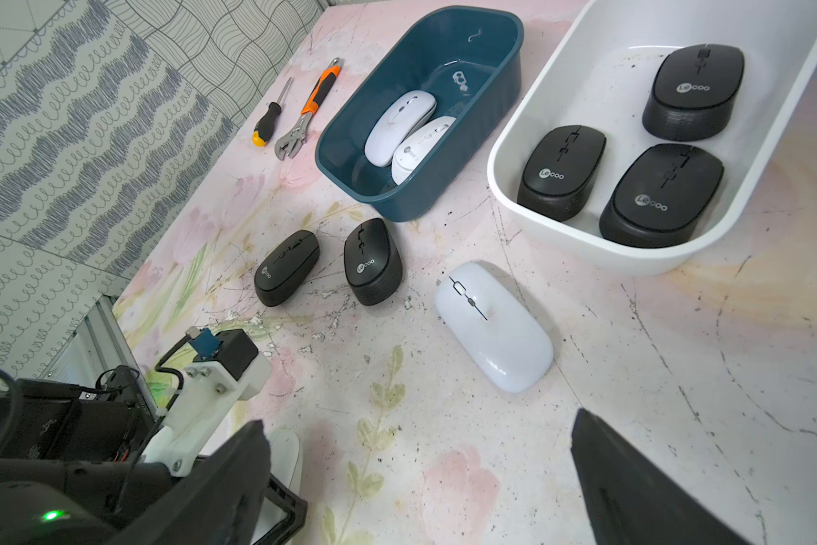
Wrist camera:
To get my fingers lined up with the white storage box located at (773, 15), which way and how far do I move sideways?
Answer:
Right 268 millimetres
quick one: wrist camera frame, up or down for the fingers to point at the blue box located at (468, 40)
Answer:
Up
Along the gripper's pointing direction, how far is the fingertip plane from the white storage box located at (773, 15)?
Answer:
~231 millimetres
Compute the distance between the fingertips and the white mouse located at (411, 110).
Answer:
~372 millimetres
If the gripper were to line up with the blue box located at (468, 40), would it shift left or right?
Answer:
Right
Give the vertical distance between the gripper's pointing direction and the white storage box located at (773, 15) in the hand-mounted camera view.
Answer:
Up 130 millimetres
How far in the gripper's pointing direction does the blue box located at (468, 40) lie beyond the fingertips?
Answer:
~404 millimetres
